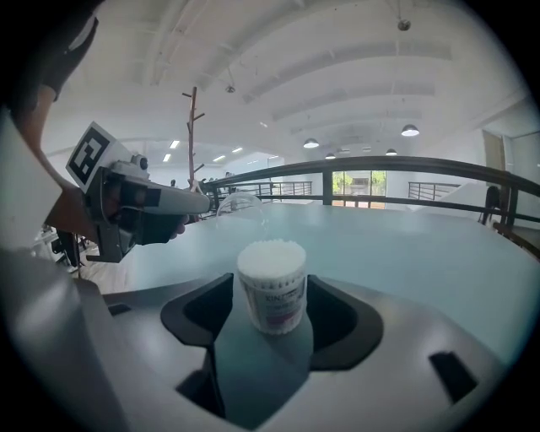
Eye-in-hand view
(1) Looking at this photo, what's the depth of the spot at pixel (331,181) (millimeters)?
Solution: Around 725mm.
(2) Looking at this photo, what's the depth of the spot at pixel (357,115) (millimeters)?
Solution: Around 3162mm.
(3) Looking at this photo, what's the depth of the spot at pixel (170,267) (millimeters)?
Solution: Around 207mm.
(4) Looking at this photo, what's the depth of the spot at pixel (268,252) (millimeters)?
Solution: Around 93mm.
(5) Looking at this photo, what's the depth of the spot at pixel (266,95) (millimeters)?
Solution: Around 2906mm.
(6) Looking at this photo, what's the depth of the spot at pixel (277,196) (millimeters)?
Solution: Around 1039mm.
